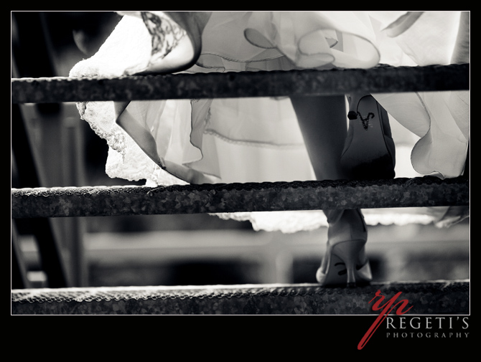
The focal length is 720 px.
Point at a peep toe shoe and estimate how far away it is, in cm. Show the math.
Location: (368, 141)
Edge pixels: (365, 94), (371, 179)
Span in the image = sqrt((371 - 365)**2 + (179 - 94)**2) = 85 px
Physical span ~ 14.0 cm
Distance = focal length * physical span / span in the image = 720 * 14.0 / 85 = 118.6 cm
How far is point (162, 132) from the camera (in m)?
1.327
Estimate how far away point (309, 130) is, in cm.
124.9
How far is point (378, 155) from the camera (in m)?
1.188
